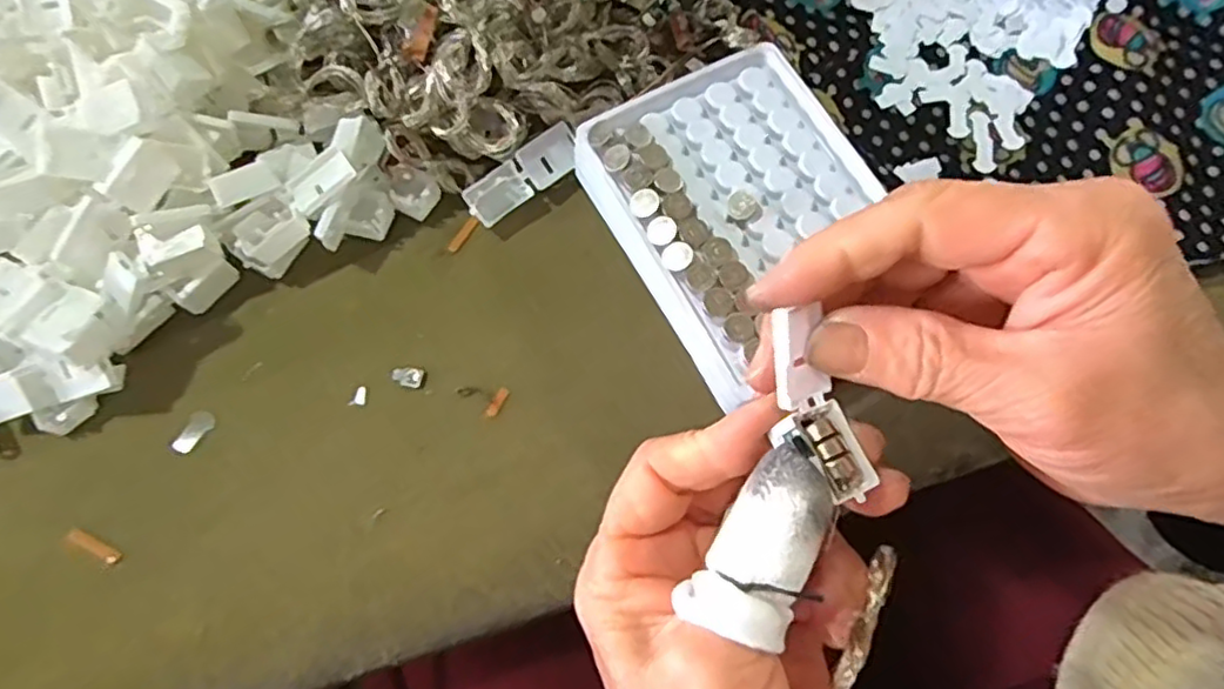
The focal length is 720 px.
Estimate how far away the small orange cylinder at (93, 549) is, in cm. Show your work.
Edges: (68, 532), (120, 561)
Actual size ≈ 2.2 cm
Apparent size = √((120 - 68)² + (561 - 532)²) = 60 px
Distance from the camera = focal length · actual size / apparent size = 720 · 2.2 / 60 = 26.4 cm
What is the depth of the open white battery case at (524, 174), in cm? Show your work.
Edges: (470, 214), (574, 138)
Actual size ≈ 5.6 cm
Apparent size = √((574 - 470)² + (214 - 138)²) = 129 px
Distance from the camera = focal length · actual size / apparent size = 720 · 5.6 / 129 = 31.3 cm
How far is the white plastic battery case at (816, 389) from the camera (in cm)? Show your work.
Edges: (774, 309), (840, 505)
Actual size ≈ 5.4 cm
Apparent size = √((840 - 774)² + (505 - 309)²) = 207 px
Distance from the camera = focal length · actual size / apparent size = 720 · 5.4 / 207 = 18.8 cm
